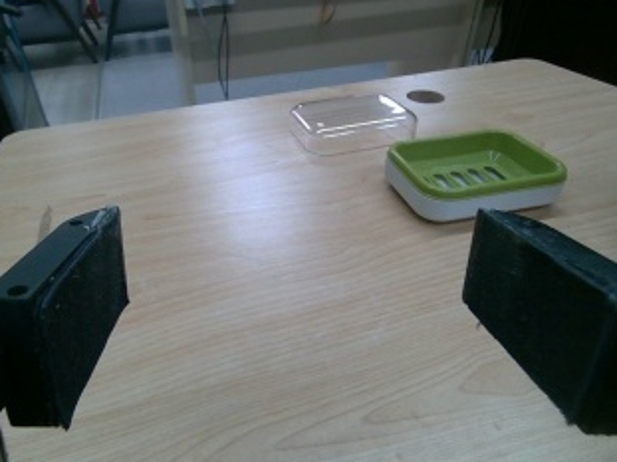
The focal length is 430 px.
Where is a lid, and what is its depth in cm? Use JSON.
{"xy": [352, 121], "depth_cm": 47.1}
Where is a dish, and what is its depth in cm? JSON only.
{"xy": [475, 169], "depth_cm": 39.2}
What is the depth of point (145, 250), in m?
0.35
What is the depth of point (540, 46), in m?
1.21
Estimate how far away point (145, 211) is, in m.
0.39
